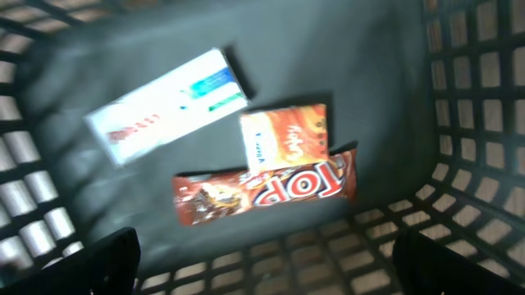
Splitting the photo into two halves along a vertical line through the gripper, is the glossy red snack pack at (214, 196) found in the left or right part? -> left
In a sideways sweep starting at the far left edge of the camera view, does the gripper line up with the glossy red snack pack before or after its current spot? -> before
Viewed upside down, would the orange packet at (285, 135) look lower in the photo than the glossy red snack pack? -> yes
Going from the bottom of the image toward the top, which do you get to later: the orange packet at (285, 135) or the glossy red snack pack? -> the orange packet
